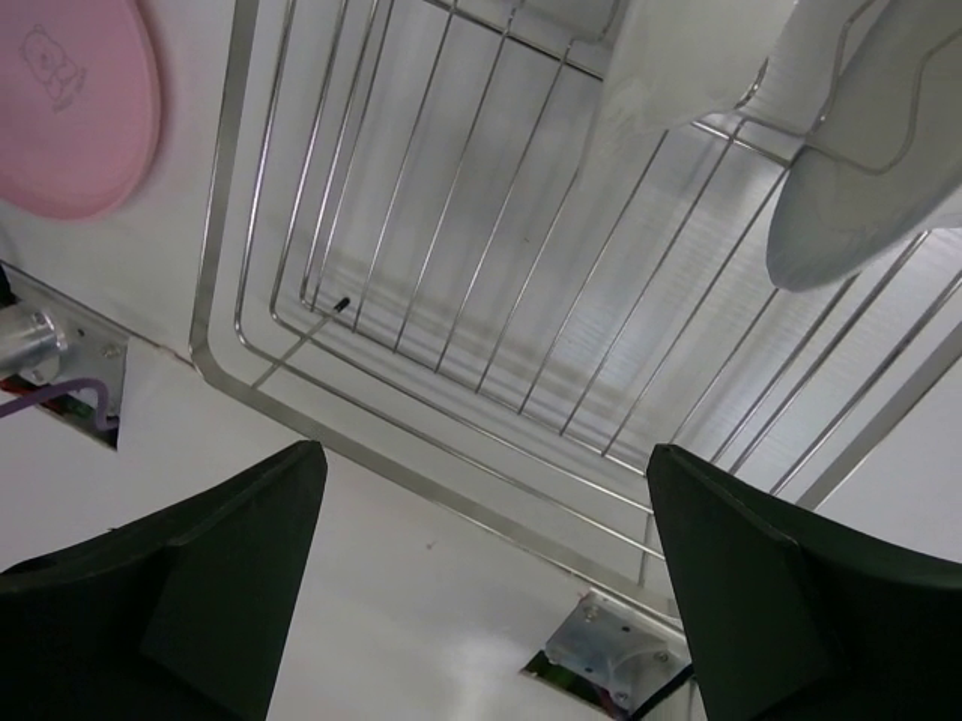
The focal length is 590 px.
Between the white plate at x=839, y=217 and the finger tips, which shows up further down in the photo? the finger tips
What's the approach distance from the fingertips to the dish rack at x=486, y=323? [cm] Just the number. 18.7
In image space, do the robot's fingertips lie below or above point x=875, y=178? below
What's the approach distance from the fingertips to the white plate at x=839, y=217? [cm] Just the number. 9.5
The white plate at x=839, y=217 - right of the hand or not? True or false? true
